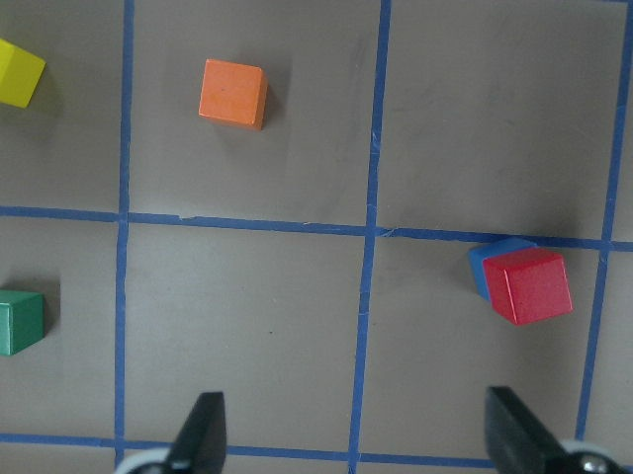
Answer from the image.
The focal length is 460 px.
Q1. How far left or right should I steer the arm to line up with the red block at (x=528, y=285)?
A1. right 15.5 centimetres

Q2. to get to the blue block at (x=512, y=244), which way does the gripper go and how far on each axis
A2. right 16.9 centimetres, then up 2.1 centimetres, then forward 27.5 centimetres

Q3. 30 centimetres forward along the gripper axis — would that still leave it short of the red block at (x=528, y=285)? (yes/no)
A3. no

